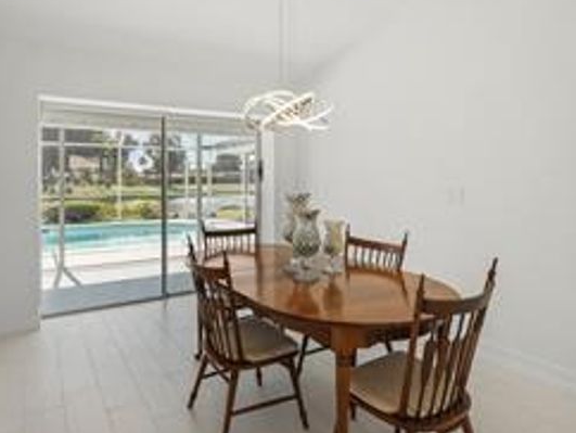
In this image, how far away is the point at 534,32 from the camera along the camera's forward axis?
10.4 feet

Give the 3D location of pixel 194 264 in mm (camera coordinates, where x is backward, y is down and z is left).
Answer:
(-2435, 255, 498)

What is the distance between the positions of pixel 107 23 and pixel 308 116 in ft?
6.09

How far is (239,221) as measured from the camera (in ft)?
19.2

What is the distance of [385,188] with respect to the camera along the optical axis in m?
4.35

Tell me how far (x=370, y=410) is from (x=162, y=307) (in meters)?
3.13

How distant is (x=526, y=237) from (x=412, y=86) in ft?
5.20

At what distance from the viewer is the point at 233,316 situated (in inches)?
86.4

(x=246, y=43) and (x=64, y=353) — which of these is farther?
(x=246, y=43)

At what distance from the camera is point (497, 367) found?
332 cm

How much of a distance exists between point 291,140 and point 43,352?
3389mm

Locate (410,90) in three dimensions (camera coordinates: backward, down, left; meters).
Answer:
(-4.05, -1.07, -1.04)

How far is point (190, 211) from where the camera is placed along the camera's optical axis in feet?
18.2

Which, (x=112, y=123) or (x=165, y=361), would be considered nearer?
(x=165, y=361)

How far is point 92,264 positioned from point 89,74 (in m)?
3.50

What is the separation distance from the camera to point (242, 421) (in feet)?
8.05

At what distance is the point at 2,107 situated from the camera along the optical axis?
3.56 meters

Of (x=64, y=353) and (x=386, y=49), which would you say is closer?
(x=64, y=353)

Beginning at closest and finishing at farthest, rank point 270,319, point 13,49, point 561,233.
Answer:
1. point 270,319
2. point 561,233
3. point 13,49

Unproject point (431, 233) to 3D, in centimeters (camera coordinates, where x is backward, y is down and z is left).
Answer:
(-391, 15, -118)

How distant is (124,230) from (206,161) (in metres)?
2.21

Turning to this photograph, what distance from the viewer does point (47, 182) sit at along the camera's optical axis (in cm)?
535

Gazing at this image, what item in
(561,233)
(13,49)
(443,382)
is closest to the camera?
(443,382)
